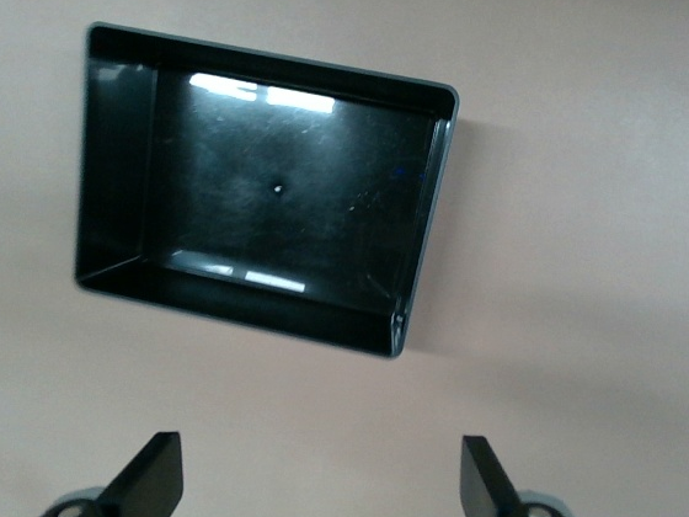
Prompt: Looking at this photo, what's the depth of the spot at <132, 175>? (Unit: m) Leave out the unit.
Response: 0.516

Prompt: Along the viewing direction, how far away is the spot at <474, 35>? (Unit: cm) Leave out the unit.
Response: 46.7

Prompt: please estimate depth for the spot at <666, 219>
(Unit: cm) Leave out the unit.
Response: 47.3

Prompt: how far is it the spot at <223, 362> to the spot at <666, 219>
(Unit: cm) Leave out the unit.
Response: 50.9

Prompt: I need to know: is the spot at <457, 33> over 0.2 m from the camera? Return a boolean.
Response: True

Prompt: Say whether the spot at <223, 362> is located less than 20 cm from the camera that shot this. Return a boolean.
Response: False

